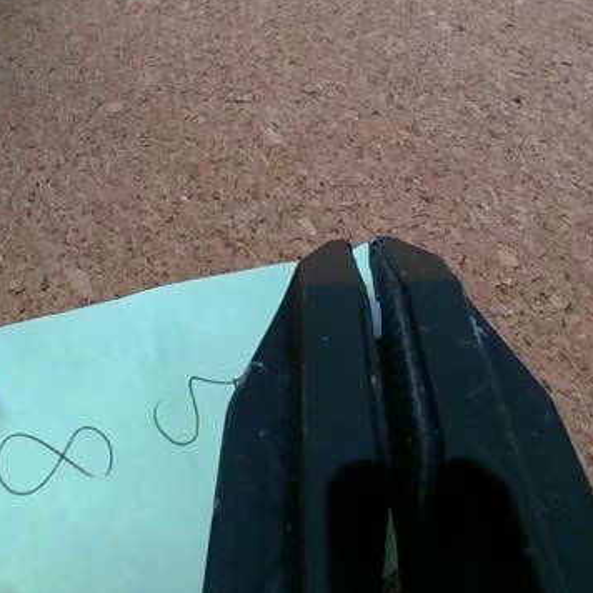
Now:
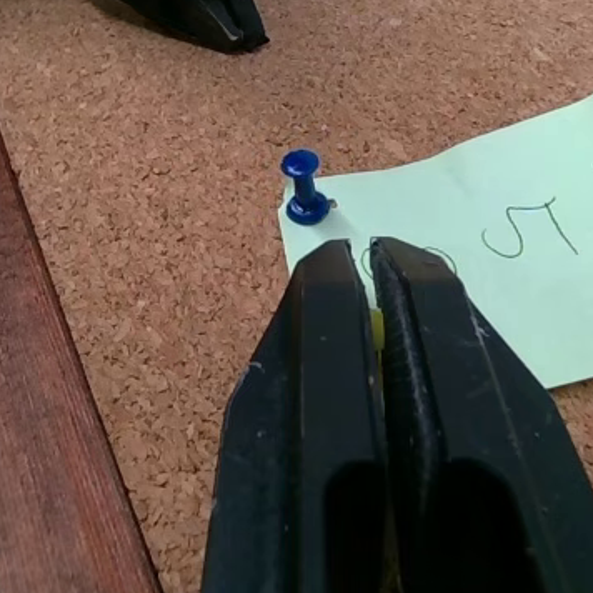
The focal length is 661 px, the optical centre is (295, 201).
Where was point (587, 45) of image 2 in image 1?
[328, 120]
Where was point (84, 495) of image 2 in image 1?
out of view
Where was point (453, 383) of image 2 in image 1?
on the gripper
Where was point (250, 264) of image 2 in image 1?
out of view
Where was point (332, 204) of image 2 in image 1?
out of view
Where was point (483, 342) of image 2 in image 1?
on the gripper
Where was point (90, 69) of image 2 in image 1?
out of view
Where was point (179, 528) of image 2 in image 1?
out of view
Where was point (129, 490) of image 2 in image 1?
out of view
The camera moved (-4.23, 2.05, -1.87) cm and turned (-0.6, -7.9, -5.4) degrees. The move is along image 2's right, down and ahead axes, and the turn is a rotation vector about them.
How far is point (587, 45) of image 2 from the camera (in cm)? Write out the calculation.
In image 1: (328, 120)
Lens distortion: small
Corrected for the turn = (328, 120) rotated by (0.6, 7.9, 5.4) degrees = (429, 119)
Parallax in x = 429 - 587 = -158 px
Pixels from centre = 429 - 295 = 134 px
Depth = (focal length · move right - pixels from centre · move ahead) / parallax = (661 · (-4.23) - 134 · (-1.87)) / (-158) = (-2796.03 - (-250.58)) / (-158) = -2545.45 / (-158) = 16.1 cm
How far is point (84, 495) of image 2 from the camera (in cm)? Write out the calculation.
In image 1: out of view, so can't triangulate
Depth by eye ≈ 8.8 cm
